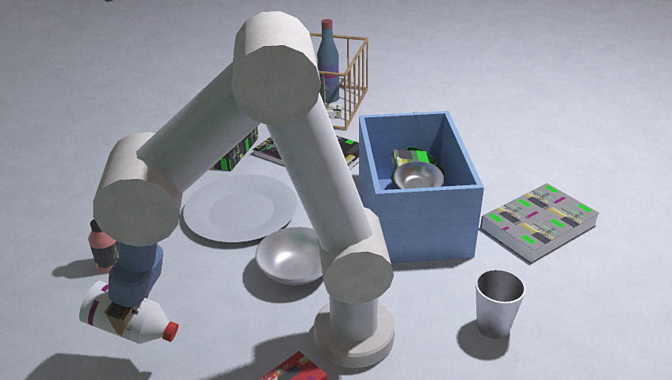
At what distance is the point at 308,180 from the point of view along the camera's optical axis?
2.789ft

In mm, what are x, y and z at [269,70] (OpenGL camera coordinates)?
(-78, 139, -733)

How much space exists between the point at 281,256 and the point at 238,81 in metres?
0.582

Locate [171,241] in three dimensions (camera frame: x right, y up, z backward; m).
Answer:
(-0.342, -0.108, -1.315)

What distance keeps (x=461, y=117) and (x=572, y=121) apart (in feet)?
0.964

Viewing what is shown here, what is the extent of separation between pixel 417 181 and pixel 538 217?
265 millimetres

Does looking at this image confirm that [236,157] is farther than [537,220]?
Yes

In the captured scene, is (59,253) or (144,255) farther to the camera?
(59,253)

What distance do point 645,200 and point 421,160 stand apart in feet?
1.697

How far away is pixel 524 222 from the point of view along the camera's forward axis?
1.291 m

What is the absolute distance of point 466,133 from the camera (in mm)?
1658

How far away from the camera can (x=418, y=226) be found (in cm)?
119.9

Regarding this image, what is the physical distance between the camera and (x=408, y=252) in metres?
1.236

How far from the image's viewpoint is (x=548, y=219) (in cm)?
129.6

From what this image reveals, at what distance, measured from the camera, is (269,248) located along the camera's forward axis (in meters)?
1.249

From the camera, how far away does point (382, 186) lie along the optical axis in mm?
1460

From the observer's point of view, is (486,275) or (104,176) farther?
(486,275)
